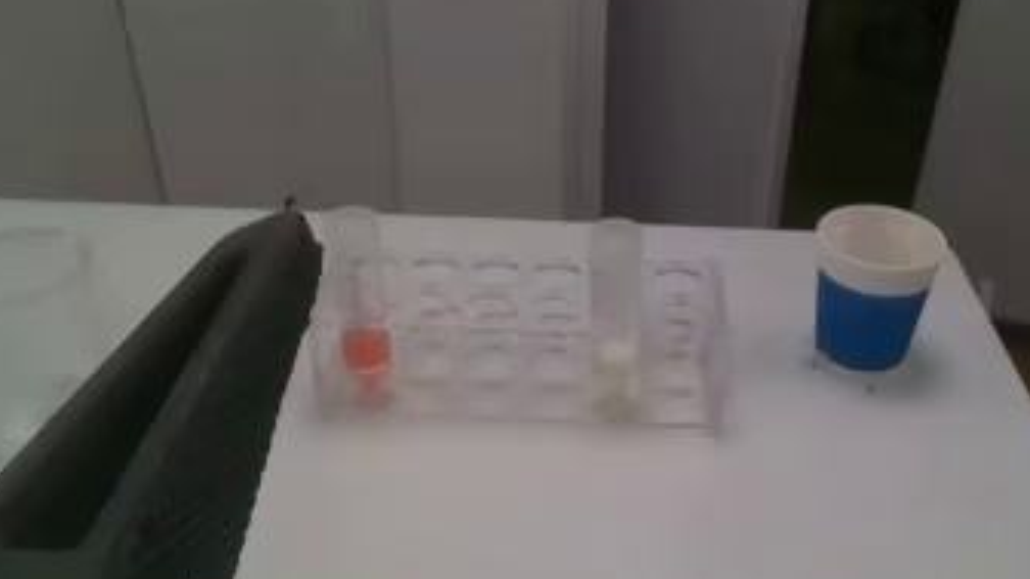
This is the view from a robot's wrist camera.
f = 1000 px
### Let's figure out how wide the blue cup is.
62 millimeters

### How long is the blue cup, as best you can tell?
About 103 millimeters.

